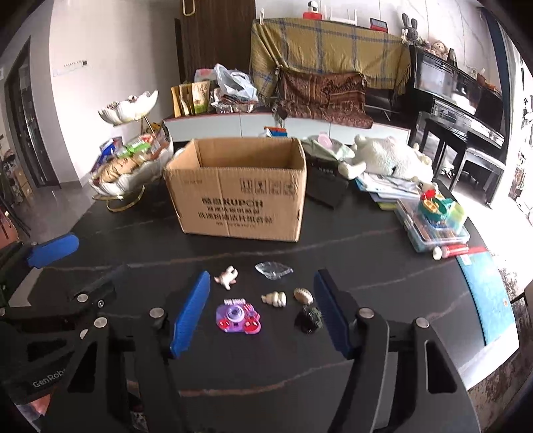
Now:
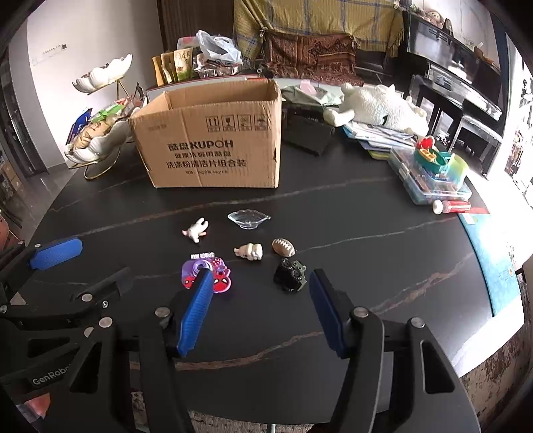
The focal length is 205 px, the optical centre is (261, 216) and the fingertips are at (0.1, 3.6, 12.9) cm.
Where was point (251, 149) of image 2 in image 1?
[278, 209]
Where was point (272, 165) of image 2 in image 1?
[295, 223]
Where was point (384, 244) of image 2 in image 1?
[389, 291]
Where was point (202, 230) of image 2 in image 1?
[232, 278]
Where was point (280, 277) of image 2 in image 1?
[300, 320]
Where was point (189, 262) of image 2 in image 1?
[223, 307]
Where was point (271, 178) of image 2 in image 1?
[293, 234]
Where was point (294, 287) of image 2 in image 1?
[312, 328]
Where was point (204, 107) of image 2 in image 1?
[240, 170]
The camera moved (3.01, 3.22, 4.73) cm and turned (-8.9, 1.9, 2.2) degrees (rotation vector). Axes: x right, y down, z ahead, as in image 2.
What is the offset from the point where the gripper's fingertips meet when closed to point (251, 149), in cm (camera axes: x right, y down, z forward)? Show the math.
In image 1: (278, 209)
Lens distortion: too large to triangulate
Estimated depth ≈ 28.3 cm
Right of the camera ≈ -1.3 cm
Down from the camera ≈ -9.7 cm
From the fingertips = (right, down, depth) - fingertips = (-1.3, -9.7, 28.3) - (0.1, 3.6, 12.9) = (-1.4, -13.3, 15.4) cm
Between the fingers? no
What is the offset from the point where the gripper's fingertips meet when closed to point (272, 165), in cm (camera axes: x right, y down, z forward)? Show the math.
In image 1: (295, 223)
Lens distortion: small
With the camera's turn undone = (295, 223) rotated by (8.9, -1.9, -2.2) degrees = (288, 190)
Shift in y = 190 - 165 = 25 px
Pixels from centre = 190 - 216 = -26 px
Depth = (focal length * move down - pixels from centre * move ahead) / shift = (205 * 3.22 - (-26) * 4.73) / 25 = (660.1 - (-122.98)) / 25 = 783.08 / 25 = 31.3 cm
Right of the camera ≈ 1.9 cm
Down from the camera ≈ -8.1 cm
From the fingertips = (right, down, depth) - fingertips = (1.9, -8.1, 31.3) - (0.1, 3.6, 12.9) = (1.8, -11.7, 18.4) cm
Between the fingers? no
